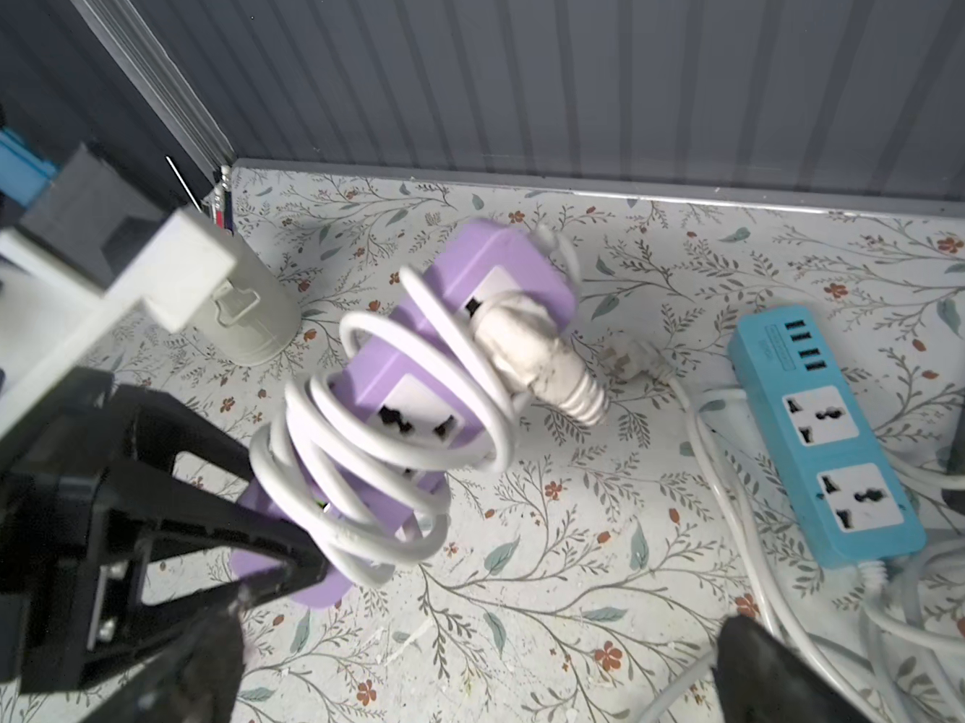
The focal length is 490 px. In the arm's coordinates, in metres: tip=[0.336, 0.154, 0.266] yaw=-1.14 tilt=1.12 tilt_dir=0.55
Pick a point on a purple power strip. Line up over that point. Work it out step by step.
Purple power strip: pixel (491, 261)
Where the gripper would land: (584, 722)
Error right in the picture ≈ -0.002 m
Error up in the picture ≈ 0.116 m
Picture right, in the arm's axes = (cos(yaw), sin(yaw)) = (cos(-1.14), sin(-1.14)) = (0.418, -0.909)
Picture up, in the arm's axes = (-sin(yaw), cos(yaw)) = (0.909, 0.418)
Move = error right * picture right + error up * picture up = -0.002 * (0.418, -0.909) + 0.116 * (0.909, 0.418) = (0.105, 0.050) m
Target = tip + move = (0.336, 0.154) + (0.105, 0.050) = (0.441, 0.204) m
Length of the move = sqrt(0.105^2 + 0.050^2) = 0.116 m
Lined up before the move (within 0.02 m)? 0.116 >= 0.02, so no
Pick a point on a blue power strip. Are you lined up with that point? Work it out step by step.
Blue power strip: pixel (853, 511)
Where the gripper would land: (584, 722)
Error right in the picture ≈ 0.168 m
Error up in the picture ≈ 0.093 m
Picture right, in the arm's axes = (cos(yaw), sin(yaw)) = (cos(-1.14), sin(-1.14)) = (0.418, -0.909)
Picture up, in the arm's axes = (-sin(yaw), cos(yaw)) = (0.909, 0.418)
Move = error right * picture right + error up * picture up = 0.168 * (0.418, -0.909) + 0.093 * (0.909, 0.418) = (0.155, -0.114) m
Target = tip + move = (0.336, 0.154) + (0.155, -0.114) = (0.491, 0.040) m
Length of the move = sqrt(0.155^2 + (-0.114)^2) = 0.192 m
Lined up (within 0.02 m)? 0.192 >= 0.02, so no
